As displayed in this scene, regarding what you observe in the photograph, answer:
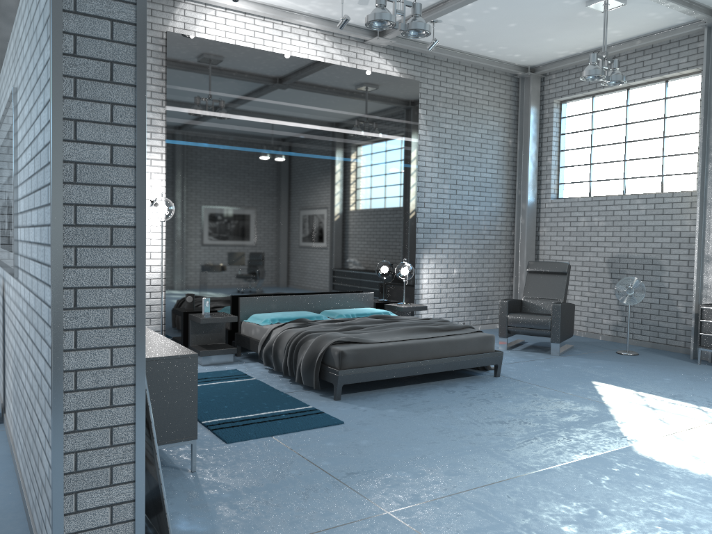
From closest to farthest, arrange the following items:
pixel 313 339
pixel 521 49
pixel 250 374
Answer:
1. pixel 313 339
2. pixel 250 374
3. pixel 521 49

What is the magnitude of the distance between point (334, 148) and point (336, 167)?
241 mm

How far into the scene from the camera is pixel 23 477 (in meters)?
3.16

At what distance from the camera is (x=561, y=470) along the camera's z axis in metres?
3.65

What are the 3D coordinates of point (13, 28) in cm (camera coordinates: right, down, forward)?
(-191, -133, 344)

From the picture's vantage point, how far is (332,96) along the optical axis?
7.63 m

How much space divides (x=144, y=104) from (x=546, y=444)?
3290mm

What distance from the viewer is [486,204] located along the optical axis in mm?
9332

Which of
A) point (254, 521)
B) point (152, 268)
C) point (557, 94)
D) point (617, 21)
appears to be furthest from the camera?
point (557, 94)

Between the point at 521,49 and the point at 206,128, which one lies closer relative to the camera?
the point at 206,128

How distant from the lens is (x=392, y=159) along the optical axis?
8168 mm

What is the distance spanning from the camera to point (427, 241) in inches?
344

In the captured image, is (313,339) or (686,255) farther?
(686,255)

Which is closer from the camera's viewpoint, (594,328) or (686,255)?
(686,255)

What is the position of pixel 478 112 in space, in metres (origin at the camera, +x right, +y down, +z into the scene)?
(1.82, -2.30, 9.16)

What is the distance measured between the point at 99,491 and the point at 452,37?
24.0 ft

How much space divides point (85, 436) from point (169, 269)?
4629 millimetres

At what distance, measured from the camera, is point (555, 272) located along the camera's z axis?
801cm

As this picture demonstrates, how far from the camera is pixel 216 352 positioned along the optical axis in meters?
6.45

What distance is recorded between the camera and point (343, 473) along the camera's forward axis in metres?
3.54

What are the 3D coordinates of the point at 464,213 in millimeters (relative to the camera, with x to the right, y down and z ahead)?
(1596, -795, 9100)

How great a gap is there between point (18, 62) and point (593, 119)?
783 cm

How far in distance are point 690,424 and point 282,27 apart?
595 cm
